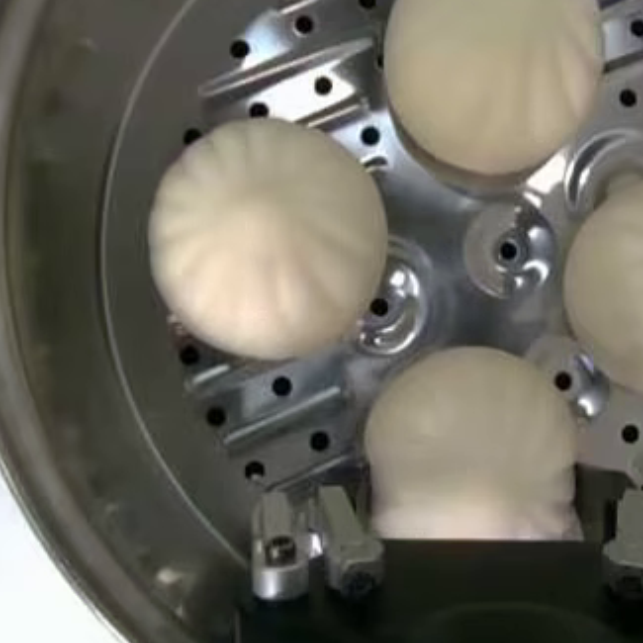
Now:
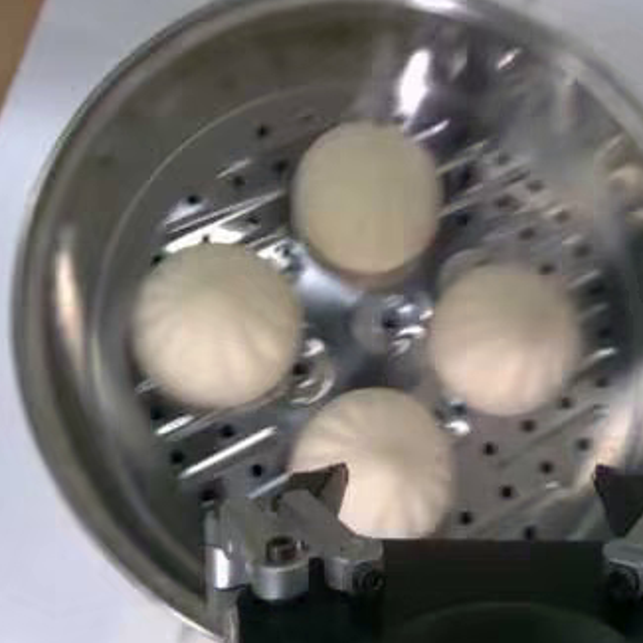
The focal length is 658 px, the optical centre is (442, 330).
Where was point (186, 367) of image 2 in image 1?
[221, 307]
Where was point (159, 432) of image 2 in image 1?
[193, 381]
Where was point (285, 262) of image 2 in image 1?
[369, 151]
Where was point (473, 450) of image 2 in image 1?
[607, 435]
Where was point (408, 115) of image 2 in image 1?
out of view
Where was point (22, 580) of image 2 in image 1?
hidden
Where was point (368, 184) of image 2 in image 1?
[500, 40]
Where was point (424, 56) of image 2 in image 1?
out of view
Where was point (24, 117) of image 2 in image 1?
out of view
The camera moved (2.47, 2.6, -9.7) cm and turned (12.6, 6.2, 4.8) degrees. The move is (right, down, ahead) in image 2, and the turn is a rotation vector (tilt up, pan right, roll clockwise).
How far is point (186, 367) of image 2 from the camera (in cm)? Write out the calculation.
In image 1: (221, 307)
Lens distortion: small
With the camera's turn undone = (221, 307) rotated by (-12.6, -6.2, -4.8) degrees = (138, 479)
Shift in y = 479 - 367 = 112 px
Pixels from centre = 479 - 330 = 149 px
Depth = (focal length * move down - pixels from centre * move ahead) / shift = (658 * 2.6 - 149 * (-9.7)) / 112 = (1710.8 - (-1445.3)) / 112 = 3156.1 / 112 = 28.2 cm
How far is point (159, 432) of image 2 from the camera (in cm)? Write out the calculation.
In image 1: (193, 381)
Lens distortion: small
With the camera's turn undone = (193, 381) rotated by (-12.6, -6.2, -4.8) degrees = (105, 565)
Shift in y = 565 - 432 = 133 px
Pixels from centre = 565 - 330 = 235 px
Depth = (focal length * move down - pixels from centre * move ahead) / shift = (658 * 2.6 - 235 * (-9.7)) / 133 = (1710.8 - (-2279.5)) / 133 = 3990.3 / 133 = 30.0 cm
